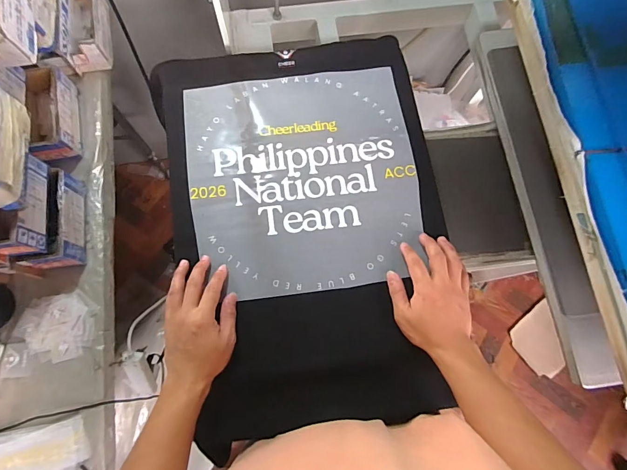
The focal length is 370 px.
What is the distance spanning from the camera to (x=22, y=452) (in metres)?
0.589

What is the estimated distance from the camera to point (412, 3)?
0.798 metres

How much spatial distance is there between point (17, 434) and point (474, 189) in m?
0.919

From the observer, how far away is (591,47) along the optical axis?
520 mm

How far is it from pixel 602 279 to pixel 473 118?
0.941 meters

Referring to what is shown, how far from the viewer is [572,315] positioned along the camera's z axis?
1.835 feet

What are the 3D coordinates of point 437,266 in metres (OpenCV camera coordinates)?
(0.172, 0.044, 0.522)

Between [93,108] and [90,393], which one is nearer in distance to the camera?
[90,393]

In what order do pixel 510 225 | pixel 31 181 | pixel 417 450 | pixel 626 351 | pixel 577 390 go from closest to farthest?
pixel 417 450 → pixel 626 351 → pixel 31 181 → pixel 510 225 → pixel 577 390

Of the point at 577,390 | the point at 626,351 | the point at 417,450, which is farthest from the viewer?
the point at 577,390

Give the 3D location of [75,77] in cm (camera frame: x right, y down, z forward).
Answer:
(-49.3, -32.5, 73.9)

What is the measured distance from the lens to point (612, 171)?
18.82 inches

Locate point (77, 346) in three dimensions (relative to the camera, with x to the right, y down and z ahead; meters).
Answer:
(-0.418, 0.197, 0.635)

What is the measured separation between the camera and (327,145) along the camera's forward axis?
23.52 inches

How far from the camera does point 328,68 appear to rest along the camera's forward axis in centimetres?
63.8

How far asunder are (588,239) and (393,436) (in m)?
0.349

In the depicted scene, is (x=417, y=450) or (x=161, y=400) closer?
(x=417, y=450)

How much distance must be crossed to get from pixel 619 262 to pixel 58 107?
90.5 centimetres

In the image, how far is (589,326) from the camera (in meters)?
0.543

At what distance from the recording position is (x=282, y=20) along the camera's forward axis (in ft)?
2.609

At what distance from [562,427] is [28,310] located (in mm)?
1794

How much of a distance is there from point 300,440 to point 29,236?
0.501 metres
